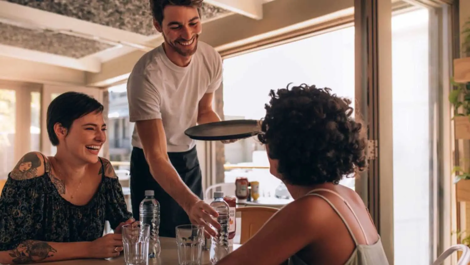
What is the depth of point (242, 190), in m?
3.46
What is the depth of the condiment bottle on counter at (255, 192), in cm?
356.2
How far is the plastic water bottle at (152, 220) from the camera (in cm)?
155.9
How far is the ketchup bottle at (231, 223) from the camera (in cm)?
134.2
